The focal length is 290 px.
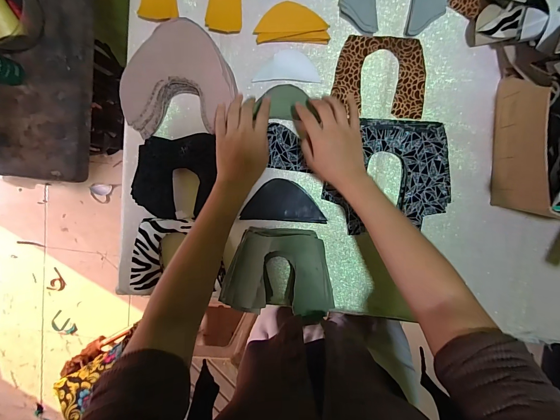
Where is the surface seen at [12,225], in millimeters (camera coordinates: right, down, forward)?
(-1206, 70, 1322)

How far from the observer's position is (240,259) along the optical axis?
484mm

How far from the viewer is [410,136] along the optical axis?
460 mm

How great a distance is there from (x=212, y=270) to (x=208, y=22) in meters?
0.390

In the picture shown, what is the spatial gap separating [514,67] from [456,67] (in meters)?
0.074

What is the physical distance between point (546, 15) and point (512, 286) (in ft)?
1.304

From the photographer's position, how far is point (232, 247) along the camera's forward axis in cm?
51.6

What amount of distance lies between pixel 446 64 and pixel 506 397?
0.448m

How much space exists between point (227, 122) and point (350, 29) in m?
0.251

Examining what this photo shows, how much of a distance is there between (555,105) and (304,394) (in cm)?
44.1

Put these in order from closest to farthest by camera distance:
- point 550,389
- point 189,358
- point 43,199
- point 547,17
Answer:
point 550,389 < point 189,358 < point 547,17 < point 43,199

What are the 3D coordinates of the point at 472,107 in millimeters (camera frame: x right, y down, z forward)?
(305, -163, 465)

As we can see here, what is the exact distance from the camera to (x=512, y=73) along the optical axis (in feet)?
1.432

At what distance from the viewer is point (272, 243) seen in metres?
0.468

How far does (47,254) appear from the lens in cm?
128.1

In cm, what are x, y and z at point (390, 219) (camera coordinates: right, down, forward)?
(14.3, 1.3, 38.1)

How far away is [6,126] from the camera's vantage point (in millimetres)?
511

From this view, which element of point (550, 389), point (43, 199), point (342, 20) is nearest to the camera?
point (550, 389)

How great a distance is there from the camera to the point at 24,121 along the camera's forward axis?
0.507m

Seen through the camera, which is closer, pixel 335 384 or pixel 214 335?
pixel 335 384

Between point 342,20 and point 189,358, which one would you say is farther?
point 342,20

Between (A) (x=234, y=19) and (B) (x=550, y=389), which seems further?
(A) (x=234, y=19)

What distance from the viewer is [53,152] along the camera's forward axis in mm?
514
